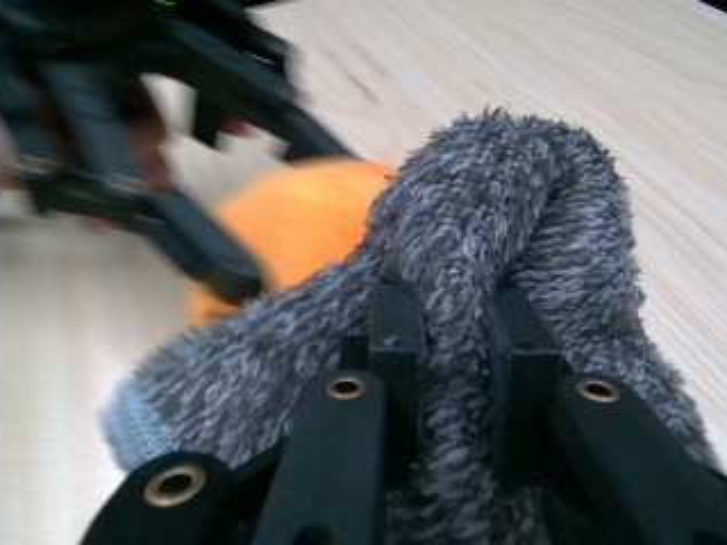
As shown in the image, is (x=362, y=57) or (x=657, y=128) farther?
(x=362, y=57)

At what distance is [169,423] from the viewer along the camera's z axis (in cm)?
8.8

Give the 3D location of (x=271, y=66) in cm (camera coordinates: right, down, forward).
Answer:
(-3.4, -7.8, 18.8)

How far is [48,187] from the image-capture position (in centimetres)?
14.1

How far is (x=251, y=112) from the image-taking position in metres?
0.19

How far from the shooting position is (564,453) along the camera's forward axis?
6.3 centimetres

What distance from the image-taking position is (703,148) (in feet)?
1.01

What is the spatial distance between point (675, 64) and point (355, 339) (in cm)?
42.1

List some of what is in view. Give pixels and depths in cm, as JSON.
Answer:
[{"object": "cloth", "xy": [500, 239], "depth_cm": 8.8}, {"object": "orange ball", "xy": [303, 223], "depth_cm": 13.2}]

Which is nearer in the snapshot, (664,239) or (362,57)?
(664,239)

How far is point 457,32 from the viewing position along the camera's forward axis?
429mm

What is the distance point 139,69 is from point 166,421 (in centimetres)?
14.4

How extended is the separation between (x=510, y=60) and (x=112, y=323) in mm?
345

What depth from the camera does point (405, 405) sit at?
73 mm

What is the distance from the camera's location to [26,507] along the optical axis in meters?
0.20

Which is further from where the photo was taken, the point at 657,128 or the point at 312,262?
the point at 657,128

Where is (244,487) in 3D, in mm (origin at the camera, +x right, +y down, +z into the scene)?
(-15, 28, 65)

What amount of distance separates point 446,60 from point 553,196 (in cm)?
34.5
